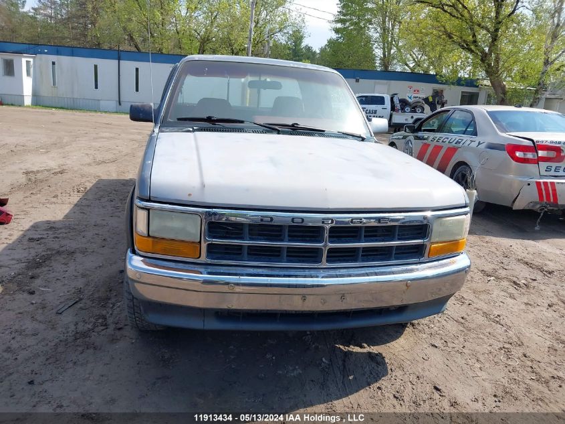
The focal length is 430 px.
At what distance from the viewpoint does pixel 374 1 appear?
1656 inches

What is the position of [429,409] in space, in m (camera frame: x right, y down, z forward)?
(0.82, 1.09, 2.39)

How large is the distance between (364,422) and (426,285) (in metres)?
0.80

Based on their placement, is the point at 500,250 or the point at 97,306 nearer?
the point at 97,306

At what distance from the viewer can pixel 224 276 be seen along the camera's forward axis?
2.13 m

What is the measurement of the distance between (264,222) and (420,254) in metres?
0.95

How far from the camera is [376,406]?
2381 millimetres

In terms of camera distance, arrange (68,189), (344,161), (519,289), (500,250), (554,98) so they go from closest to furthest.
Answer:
(344,161) → (519,289) → (500,250) → (68,189) → (554,98)

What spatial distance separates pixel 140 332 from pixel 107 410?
72cm

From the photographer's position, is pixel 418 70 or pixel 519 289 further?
pixel 418 70

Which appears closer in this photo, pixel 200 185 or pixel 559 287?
pixel 200 185

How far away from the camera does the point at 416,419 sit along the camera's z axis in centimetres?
230

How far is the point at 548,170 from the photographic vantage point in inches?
215

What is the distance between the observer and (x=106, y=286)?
3.53 m

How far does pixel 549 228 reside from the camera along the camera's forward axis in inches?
234

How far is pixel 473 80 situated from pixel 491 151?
2936 centimetres

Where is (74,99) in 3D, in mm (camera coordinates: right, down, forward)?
(-13822, -7466, 28641)

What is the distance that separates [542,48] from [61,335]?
2163 centimetres

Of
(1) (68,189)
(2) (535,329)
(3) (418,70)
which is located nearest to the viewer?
(2) (535,329)

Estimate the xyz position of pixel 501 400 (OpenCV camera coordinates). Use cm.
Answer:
(126, 109, 249)

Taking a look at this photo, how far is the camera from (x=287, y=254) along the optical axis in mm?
2250

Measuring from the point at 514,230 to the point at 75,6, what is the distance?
175ft

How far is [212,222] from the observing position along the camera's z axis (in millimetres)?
2148
